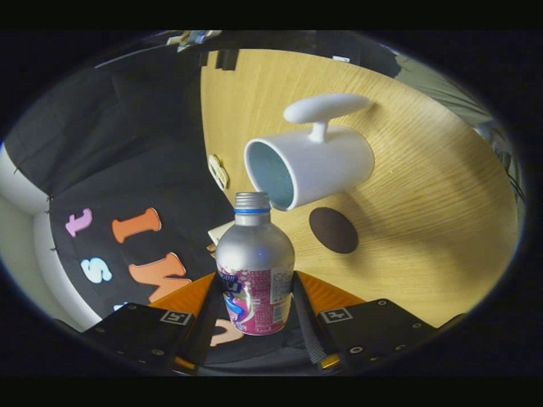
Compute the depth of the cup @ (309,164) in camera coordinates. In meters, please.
Roughly 0.100 meters from the viewpoint.
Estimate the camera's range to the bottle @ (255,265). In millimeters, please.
The camera is 110 millimeters from the bottle @ (255,265).
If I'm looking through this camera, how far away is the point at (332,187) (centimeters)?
Maybe 11.6 centimeters.
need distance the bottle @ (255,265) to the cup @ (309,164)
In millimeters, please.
Estimated: 77 millimeters.
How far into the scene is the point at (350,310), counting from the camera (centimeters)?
The camera is 7.2 centimeters from the point at (350,310).
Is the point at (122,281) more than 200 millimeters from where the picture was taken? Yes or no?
Yes.
